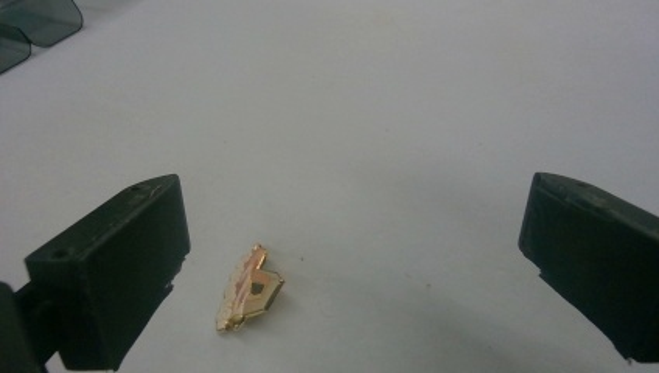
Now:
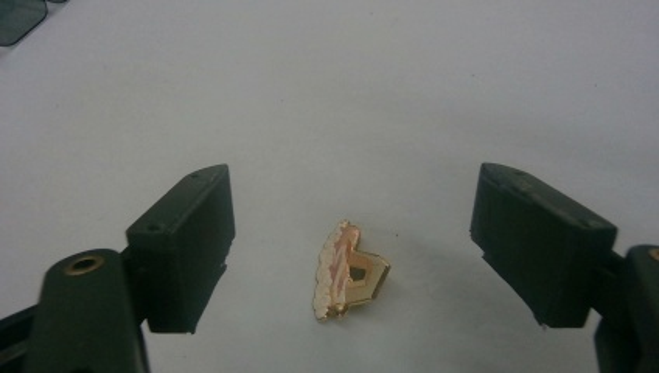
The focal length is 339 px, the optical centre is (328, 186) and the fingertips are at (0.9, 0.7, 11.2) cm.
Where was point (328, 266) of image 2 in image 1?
[235, 283]
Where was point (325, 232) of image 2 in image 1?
[240, 254]
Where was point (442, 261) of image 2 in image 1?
[336, 283]
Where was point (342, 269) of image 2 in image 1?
[246, 285]
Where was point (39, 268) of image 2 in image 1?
out of view
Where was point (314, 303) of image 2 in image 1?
[217, 316]
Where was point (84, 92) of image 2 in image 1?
[46, 124]
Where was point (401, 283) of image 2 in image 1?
[297, 300]
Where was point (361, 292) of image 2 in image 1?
[256, 304]
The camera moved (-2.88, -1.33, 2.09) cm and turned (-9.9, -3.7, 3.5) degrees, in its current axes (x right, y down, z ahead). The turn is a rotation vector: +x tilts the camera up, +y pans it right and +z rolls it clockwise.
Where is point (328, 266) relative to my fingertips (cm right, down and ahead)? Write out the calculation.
In image 1: (235, 283)
Lens distortion: small
Without the rotation = (235, 283) rotated by (9.9, 3.7, -3.5) degrees = (265, 226)
Parallax in x = 265 − 328 = -63 px
Pixels from centre = 265 − 328 = -63 px
Depth = (focal length × move right − pixels from centre × move ahead) ÷ parallax = (339 × (-2.88) − (-63) × 2.09) ÷ (-63) = (-976.32 − (-131.67)) ÷ (-63) = -844.65 ÷ (-63) = 13.4 cm
Right of the camera = (x − centre x) × depth ÷ focal length = (328 − 328) × 13.4 ÷ 339 = 0.0 cm
Down from the camera = (y − centre y) × depth ÷ focal length = (266 − 186) × 13.4 ÷ 339 = 3.2 cm
Offset = (right, down, depth) − fingertips = (0.0, 3.2, 13.4) − (0.9, 0.7, 11.2) = (-0.9, 2.5, 2.2) cm
If I closed now, would that point be between the fingertips? no
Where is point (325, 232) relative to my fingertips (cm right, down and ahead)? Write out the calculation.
In image 1: (240, 254)
Lens distortion: small
Without the rotation = (240, 254) rotated by (9.9, 3.7, -3.5) degrees = (267, 198)
Parallax in x = 267 − 325 = -58 px
Pixels from centre = 267 − 328 = -61 px
Depth = (focal length × move right − pixels from centre × move ahead) ÷ parallax = (339 × (-2.88) − (-61) × 2.09) ÷ (-58) = (-976.32 − (-127.49)) ÷ (-58) = -848.83 ÷ (-58) = 14.6 cm
Right of the camera = (x − centre x) × depth ÷ focal length = (325 − 328) × 14.6 ÷ 339 = -0.1 cm
Down from the camera = (y − centre y) × depth ÷ focal length = (232 − 186) × 14.6 ÷ 339 = 2.0 cm
Offset = (right, down, depth) − fingertips = (-0.1, 2.0, 14.6) − (0.9, 0.7, 11.2) = (-1.0, 1.3, 3.4) cm
If I closed now, would that point be between the fingertips? no
